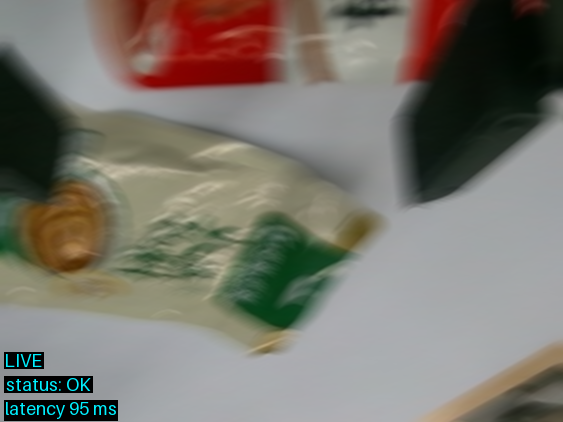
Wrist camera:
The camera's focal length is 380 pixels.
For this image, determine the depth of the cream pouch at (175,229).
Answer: 18.5 centimeters or so.
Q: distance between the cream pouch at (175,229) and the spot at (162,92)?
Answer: Approximately 6.4 centimeters.
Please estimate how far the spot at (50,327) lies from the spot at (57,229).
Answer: About 8.9 centimeters.
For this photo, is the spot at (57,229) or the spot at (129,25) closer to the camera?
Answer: It looks like the spot at (129,25) is nearer.
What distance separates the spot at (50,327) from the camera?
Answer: I'd estimate 22.1 centimeters.
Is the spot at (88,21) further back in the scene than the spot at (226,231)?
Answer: No.
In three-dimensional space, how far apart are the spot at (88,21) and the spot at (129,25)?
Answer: Best guess: 2.2 centimeters.
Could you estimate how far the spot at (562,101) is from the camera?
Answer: 19.0 centimeters or so.
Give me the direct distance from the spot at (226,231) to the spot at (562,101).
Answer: 18.0 centimeters or so.
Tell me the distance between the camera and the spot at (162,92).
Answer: That's 15.8 centimeters.
